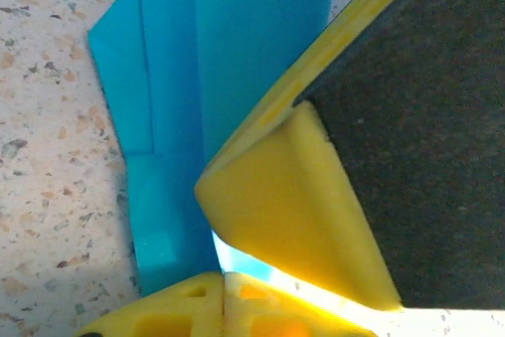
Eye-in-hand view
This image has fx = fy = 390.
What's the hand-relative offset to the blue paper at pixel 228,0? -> Right 0.1 cm, up 6.1 cm, forward 5.9 cm.
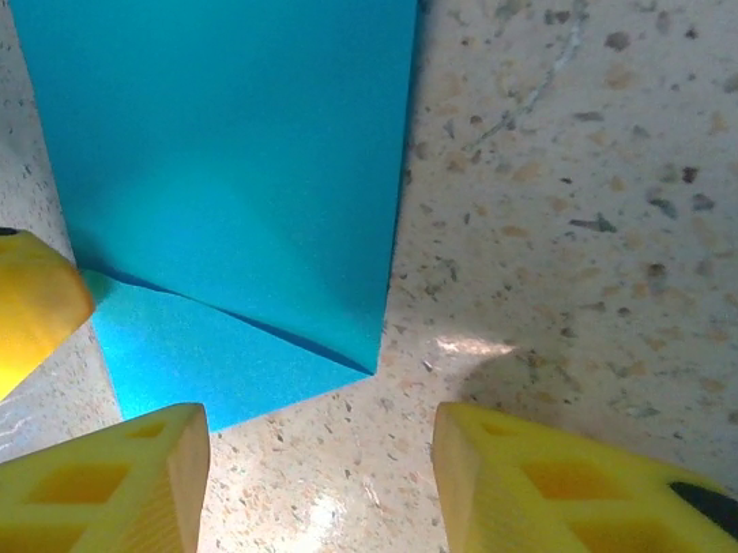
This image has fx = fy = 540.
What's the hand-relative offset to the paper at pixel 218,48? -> Left 2.0 cm, up 5.8 cm, forward 4.1 cm.
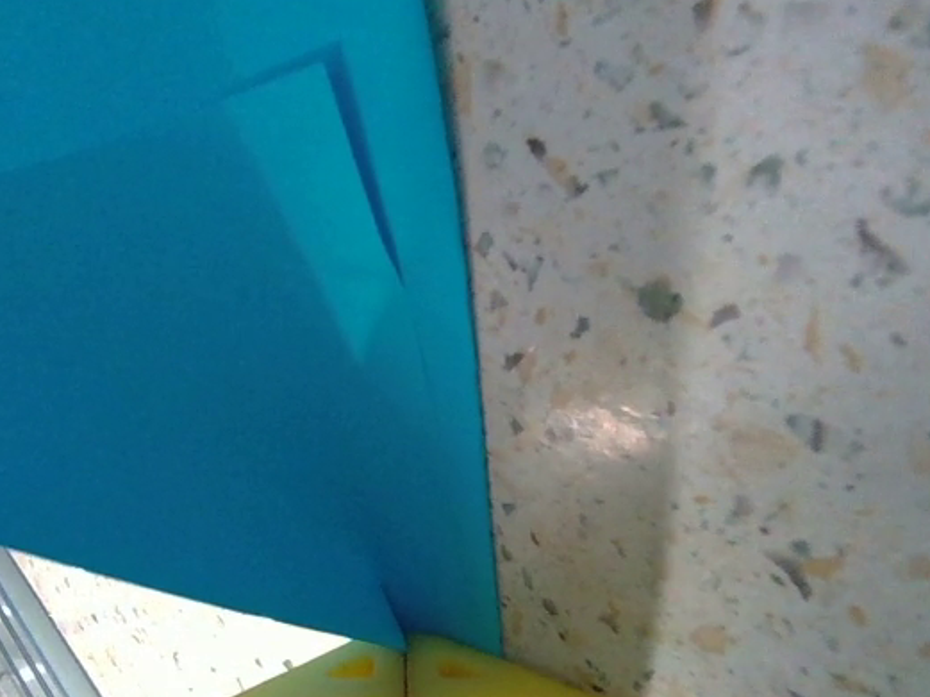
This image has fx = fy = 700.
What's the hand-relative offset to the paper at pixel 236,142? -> Left 1.9 cm, up 6.5 cm, forward 1.1 cm.
